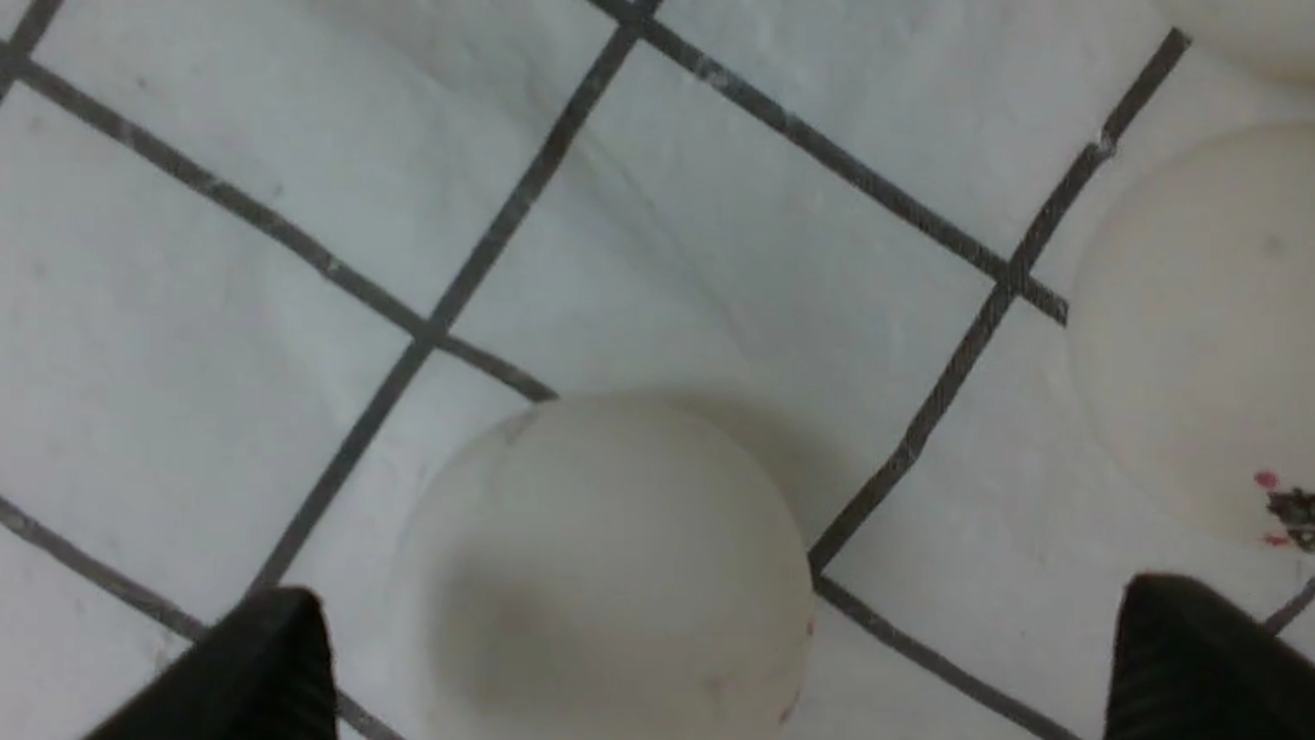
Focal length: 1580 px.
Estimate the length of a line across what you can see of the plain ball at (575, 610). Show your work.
Real size ≈ 4.3 cm
Opposite edges: (392, 566), (806, 667)
Size in the image = sqrt((806 - 392)^2 + (667 - 566)^2) = 426 px
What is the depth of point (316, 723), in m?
0.110
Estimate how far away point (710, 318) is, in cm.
16.5
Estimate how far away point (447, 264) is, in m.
0.162
